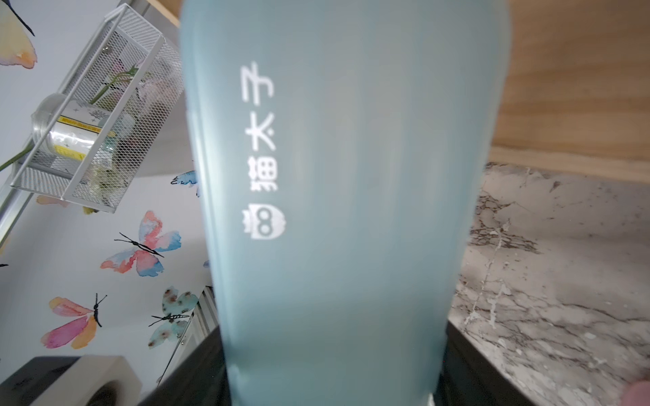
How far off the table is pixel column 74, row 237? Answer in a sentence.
It's 29.1 cm up.

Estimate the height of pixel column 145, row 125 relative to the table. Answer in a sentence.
It's 29.3 cm up.

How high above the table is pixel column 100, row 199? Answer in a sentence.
Its height is 29.6 cm.

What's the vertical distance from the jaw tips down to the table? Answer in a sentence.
I'd estimate 23.3 cm.

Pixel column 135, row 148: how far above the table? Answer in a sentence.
It's 29.0 cm up.

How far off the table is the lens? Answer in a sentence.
The camera is at 32.1 cm.

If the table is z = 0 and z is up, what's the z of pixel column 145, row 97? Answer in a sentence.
Its height is 30.9 cm.

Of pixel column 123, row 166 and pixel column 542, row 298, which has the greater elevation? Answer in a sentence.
Pixel column 123, row 166 is higher.

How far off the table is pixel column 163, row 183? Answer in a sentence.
Its height is 20.2 cm.

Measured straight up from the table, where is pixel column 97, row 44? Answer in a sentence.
It's 39.1 cm up.

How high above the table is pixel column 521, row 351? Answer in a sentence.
Its height is 0.0 cm.

